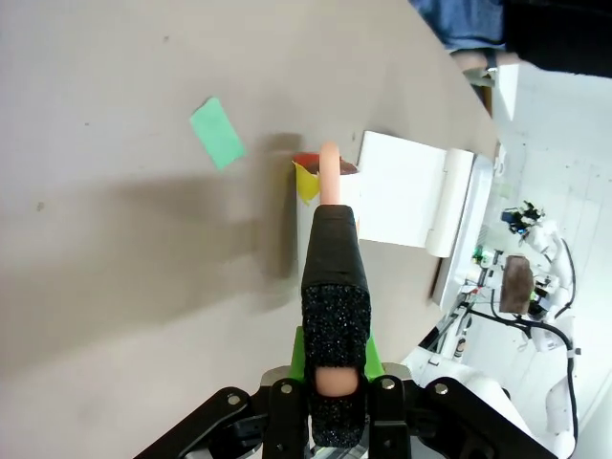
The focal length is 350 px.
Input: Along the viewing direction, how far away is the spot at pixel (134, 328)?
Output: Close to 17.7 centimeters.
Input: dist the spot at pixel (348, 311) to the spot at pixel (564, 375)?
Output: I'd say 412.7 centimeters.
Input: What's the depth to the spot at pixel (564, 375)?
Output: It's 277.4 centimeters away.
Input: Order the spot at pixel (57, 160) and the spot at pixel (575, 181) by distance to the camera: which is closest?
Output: That would be the spot at pixel (57, 160).
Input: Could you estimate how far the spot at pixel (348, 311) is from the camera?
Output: Somewhere near 10.0 centimeters.
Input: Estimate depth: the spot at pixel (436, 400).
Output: The depth is 9.0 centimeters.
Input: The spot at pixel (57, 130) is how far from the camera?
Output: It's about 11.6 centimeters away.
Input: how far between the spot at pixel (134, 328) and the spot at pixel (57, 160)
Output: They're about 10.3 centimeters apart.
